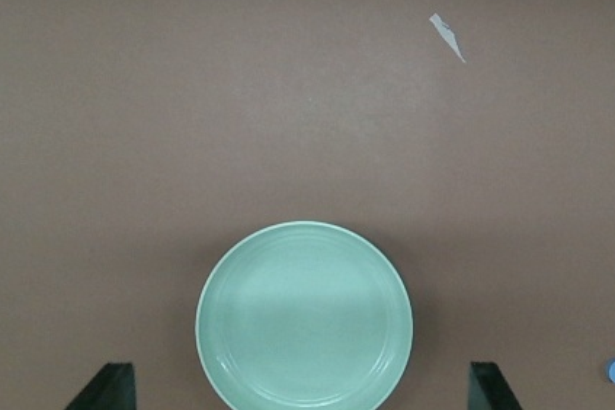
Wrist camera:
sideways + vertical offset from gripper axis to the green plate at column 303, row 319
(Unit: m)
Left 0.024 metres and down 0.120 metres.

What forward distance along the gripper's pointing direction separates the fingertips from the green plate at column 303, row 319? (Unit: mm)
Approximately 364 millimetres.

